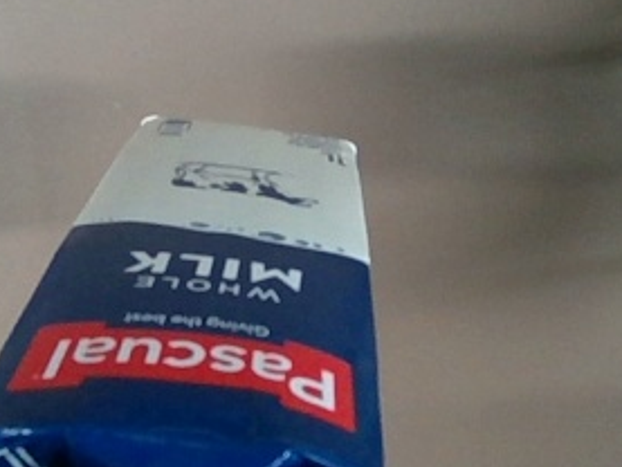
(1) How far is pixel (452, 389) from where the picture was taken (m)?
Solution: Approximately 0.599 meters.
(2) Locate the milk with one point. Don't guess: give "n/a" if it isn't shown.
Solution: (198, 328)
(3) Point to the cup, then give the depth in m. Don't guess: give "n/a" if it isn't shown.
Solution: n/a
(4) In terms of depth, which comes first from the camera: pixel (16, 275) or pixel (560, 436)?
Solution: Pixel (16, 275) is closest.
